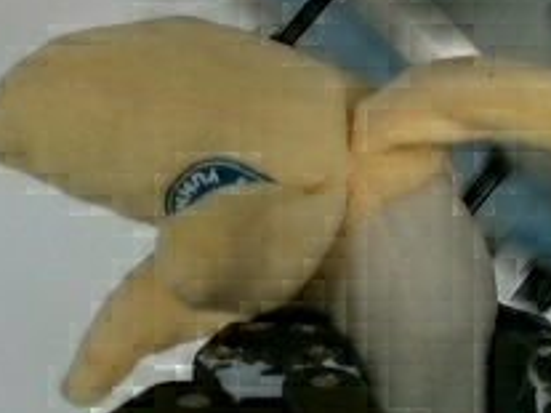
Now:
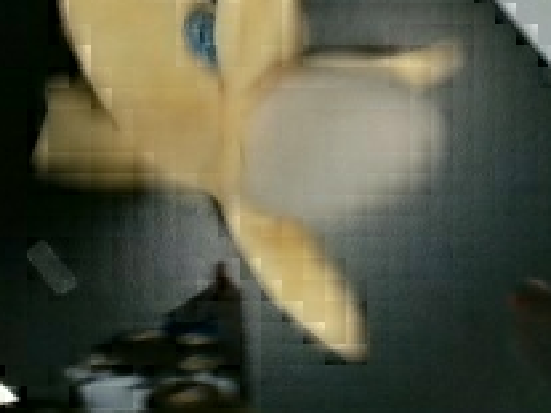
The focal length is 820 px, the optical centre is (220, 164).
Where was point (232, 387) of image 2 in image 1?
on the gripper
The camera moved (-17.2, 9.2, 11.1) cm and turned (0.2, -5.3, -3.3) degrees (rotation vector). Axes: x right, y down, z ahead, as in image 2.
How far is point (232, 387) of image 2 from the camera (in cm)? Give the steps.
In image 1: it moves with the camera, so can't triangulate
Depth ≈ 11.4 cm
